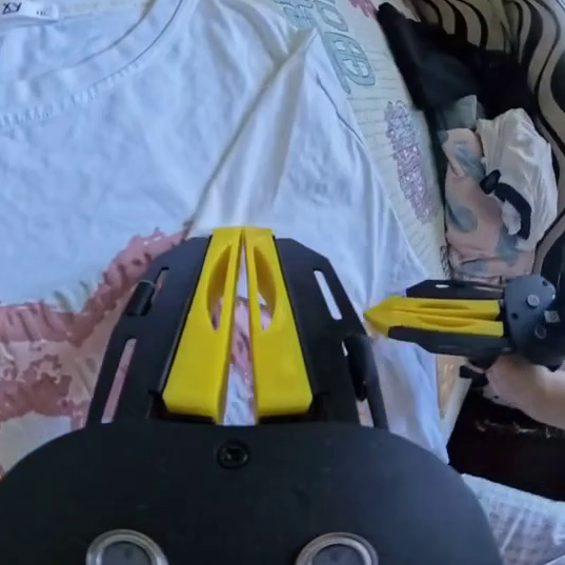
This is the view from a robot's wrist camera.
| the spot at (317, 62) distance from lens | 22.3 cm. |
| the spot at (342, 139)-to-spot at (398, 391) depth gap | 7.1 cm. |
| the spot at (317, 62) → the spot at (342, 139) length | 7.9 cm. |
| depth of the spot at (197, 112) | 15.1 cm. |
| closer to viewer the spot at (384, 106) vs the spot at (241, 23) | The spot at (241, 23). |
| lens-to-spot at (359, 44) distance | 28.6 cm. |
